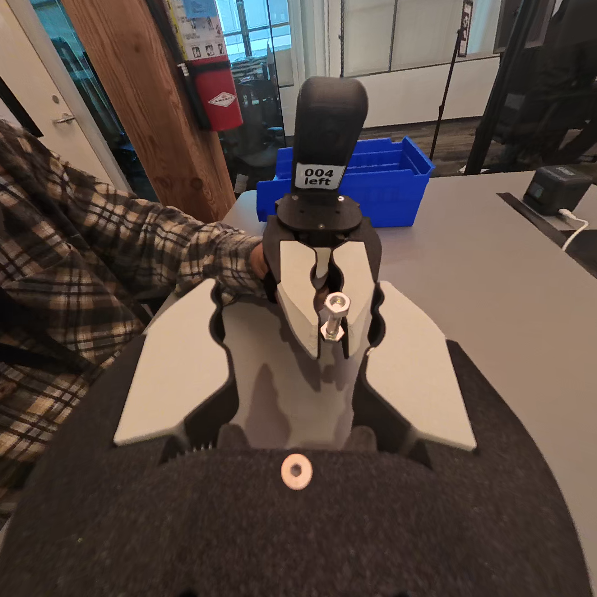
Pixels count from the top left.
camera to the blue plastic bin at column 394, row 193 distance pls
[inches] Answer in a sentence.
The blue plastic bin at column 394, row 193 has a depth from the camera of 16.2 inches.
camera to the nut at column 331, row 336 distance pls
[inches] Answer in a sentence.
The nut at column 331, row 336 has a depth from the camera of 6.1 inches.
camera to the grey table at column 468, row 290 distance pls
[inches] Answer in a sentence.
The grey table at column 468, row 290 has a depth from the camera of 12.9 inches.
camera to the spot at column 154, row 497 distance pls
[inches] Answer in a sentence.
The spot at column 154, row 497 has a depth from the camera of 1.8 inches.
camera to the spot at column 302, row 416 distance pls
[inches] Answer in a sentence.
The spot at column 302, row 416 has a depth from the camera of 9.2 inches.
